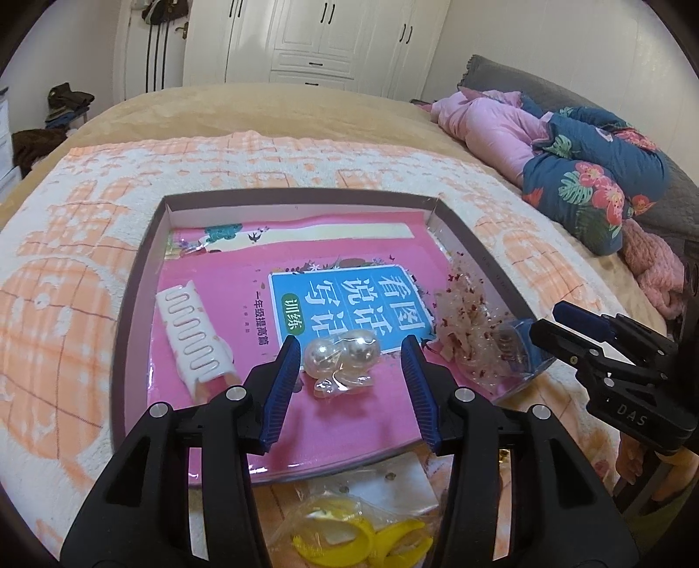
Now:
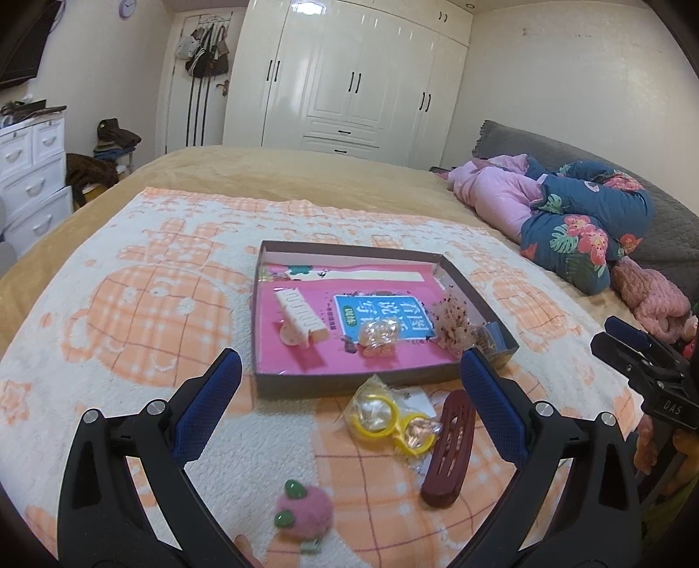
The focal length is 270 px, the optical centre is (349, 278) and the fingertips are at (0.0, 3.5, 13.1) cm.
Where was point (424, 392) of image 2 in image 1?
[417, 458]
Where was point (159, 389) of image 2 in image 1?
[46, 461]
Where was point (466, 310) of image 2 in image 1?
[483, 295]
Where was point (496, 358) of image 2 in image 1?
[534, 380]
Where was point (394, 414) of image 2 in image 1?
[366, 538]
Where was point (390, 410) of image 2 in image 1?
[358, 532]
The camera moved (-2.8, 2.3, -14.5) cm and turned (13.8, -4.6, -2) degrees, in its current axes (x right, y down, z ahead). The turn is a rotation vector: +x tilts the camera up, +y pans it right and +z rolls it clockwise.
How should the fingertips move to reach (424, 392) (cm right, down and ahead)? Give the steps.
Match in image 1: (417, 458)
Lens distortion: too large to triangulate
Depth ~ 23.6 cm
Right of the camera ~ 7.2 cm
Down from the camera ~ 11.0 cm
Offset = (right, down, depth) - fingertips = (7.2, 11.0, 23.6) - (0.0, 3.5, 13.1) = (7.2, 7.5, 10.5) cm
If I closed now, would that point be between the fingertips? no
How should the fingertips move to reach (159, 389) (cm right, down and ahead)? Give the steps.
Match in image 1: (46, 461)
Lens distortion: too large to triangulate
Depth ~ 17.8 cm
Right of the camera ~ -16.6 cm
Down from the camera ~ 9.7 cm
Offset = (right, down, depth) - fingertips = (-16.6, 9.7, 17.8) - (0.0, 3.5, 13.1) = (-16.6, 6.2, 4.7) cm
If I closed now, would that point be between the fingertips? no
